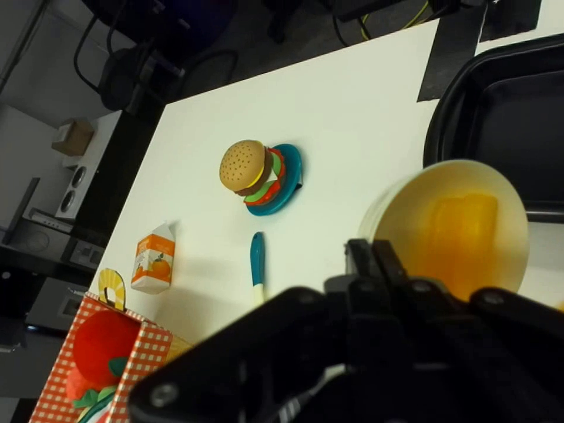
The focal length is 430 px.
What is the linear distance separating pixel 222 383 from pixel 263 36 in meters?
2.48

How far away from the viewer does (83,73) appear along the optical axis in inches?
104.54

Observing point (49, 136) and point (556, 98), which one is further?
point (49, 136)

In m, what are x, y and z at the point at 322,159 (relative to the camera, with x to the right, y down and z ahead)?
(0.048, -0.060, 0.500)

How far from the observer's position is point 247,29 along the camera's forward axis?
2529 millimetres

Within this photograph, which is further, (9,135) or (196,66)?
(196,66)

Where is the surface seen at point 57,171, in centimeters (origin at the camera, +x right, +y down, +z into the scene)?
(-132.0, -23.3, 255.4)

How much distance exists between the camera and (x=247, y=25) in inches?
100.36

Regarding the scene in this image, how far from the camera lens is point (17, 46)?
2417 millimetres

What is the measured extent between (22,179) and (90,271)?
2.090 ft

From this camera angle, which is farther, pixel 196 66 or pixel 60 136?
pixel 196 66

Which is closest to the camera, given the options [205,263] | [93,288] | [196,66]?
[205,263]

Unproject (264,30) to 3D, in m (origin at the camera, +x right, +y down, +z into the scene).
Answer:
(-0.094, -0.992, 2.369)

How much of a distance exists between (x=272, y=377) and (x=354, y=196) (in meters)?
0.35

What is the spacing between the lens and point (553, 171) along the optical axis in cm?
32.1

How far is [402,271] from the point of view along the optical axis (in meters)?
0.14

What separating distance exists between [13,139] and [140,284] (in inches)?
89.51

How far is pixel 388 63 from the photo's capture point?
48.9cm

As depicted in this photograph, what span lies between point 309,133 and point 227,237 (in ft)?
0.57

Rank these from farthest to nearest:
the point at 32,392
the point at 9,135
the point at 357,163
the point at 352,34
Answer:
the point at 9,135 → the point at 32,392 → the point at 352,34 → the point at 357,163

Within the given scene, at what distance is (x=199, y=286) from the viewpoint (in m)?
0.57

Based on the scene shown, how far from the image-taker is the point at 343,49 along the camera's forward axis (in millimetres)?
557

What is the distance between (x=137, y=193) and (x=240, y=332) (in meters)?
0.77
